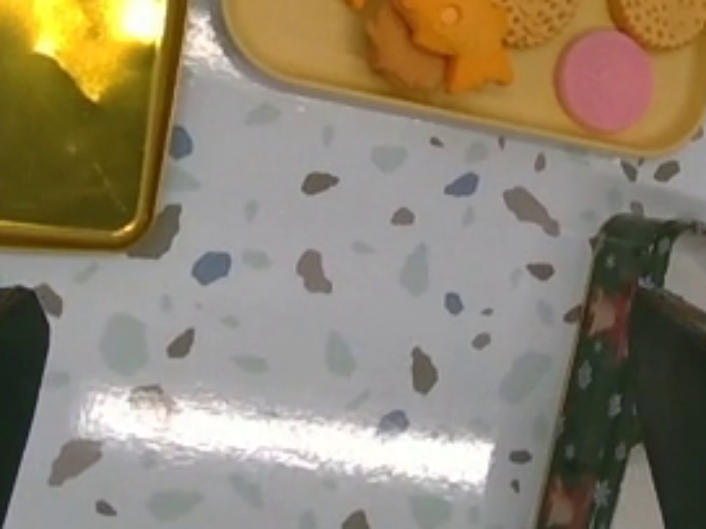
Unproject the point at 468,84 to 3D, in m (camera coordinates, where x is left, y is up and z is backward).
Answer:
(-0.045, 0.071, -0.392)

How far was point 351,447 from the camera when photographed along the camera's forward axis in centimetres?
42.2

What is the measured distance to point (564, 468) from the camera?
43.0 centimetres

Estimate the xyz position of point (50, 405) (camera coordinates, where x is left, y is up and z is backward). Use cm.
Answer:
(11.2, -5.2, -38.8)

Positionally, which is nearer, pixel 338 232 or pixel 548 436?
pixel 338 232

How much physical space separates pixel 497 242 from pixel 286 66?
0.382 feet

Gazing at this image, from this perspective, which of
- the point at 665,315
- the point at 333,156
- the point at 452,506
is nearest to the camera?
the point at 665,315

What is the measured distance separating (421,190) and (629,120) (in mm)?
97

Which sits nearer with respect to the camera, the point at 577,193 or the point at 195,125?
the point at 195,125

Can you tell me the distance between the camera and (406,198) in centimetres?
41.7

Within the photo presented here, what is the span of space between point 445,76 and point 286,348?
125mm

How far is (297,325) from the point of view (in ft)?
1.35

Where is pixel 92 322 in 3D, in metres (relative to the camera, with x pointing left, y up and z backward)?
(0.098, -0.021, -0.389)

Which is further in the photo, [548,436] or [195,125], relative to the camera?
[548,436]

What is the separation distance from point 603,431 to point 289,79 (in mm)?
186

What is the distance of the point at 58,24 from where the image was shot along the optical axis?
1.217 feet

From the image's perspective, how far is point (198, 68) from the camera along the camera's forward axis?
15.31 inches

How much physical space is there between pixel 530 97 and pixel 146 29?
161mm

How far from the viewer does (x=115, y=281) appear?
389 millimetres

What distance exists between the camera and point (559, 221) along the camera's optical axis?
43.7 cm

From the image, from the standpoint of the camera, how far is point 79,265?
0.39 meters

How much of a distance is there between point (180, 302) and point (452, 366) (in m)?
0.12

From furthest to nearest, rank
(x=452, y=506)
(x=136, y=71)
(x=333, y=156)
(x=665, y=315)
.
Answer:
(x=452, y=506), (x=333, y=156), (x=136, y=71), (x=665, y=315)
